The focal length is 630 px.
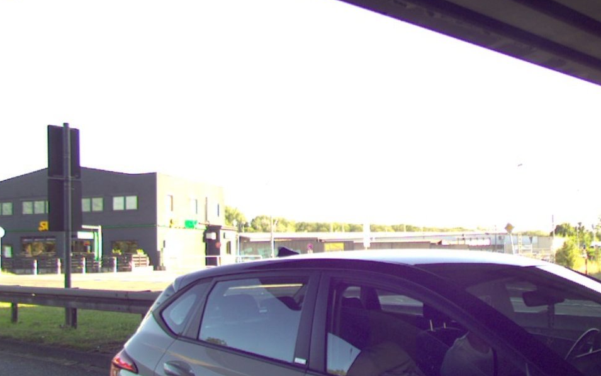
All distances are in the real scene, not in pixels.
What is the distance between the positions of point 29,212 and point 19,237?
2154 millimetres

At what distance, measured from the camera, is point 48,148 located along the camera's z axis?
11495mm

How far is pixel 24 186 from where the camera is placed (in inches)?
2116

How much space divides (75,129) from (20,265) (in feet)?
152

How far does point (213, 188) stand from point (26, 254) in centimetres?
1862

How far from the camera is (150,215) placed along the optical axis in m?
49.0

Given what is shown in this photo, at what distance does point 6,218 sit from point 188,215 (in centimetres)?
1517

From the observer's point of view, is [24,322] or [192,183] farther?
[192,183]

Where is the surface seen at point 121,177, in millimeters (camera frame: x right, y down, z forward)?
(-13755, -619, 50423)

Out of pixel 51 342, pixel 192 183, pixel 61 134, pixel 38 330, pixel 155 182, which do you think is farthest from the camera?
pixel 192 183

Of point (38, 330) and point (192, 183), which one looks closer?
point (38, 330)

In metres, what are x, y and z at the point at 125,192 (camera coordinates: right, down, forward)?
(-13.35, 0.46, 49.97)

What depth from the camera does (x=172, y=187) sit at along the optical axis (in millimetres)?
51018

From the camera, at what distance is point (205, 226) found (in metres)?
55.3

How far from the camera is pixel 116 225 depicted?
50.2 m

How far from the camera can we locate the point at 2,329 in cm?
1120

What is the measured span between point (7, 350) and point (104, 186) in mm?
42847

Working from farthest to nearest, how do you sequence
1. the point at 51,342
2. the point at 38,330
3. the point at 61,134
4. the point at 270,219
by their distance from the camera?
1. the point at 270,219
2. the point at 61,134
3. the point at 38,330
4. the point at 51,342

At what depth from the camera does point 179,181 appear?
5214 centimetres

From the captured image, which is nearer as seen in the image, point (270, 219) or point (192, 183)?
point (192, 183)

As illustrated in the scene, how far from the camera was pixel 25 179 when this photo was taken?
177ft

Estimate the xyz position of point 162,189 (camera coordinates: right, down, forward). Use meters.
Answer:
(-10.58, 0.21, 50.22)

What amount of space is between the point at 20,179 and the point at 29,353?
4848cm
